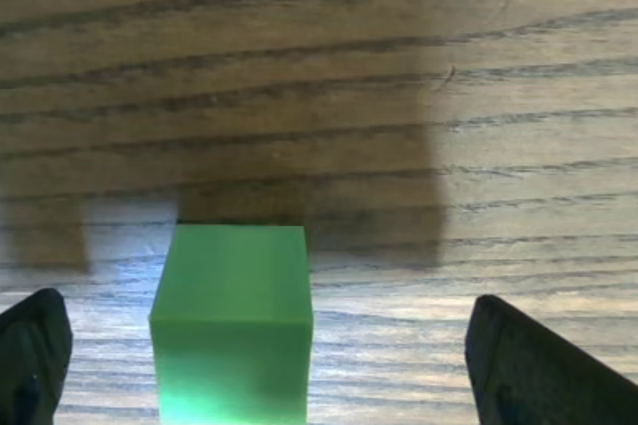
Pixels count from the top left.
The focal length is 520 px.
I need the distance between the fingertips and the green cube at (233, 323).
1.7 centimeters
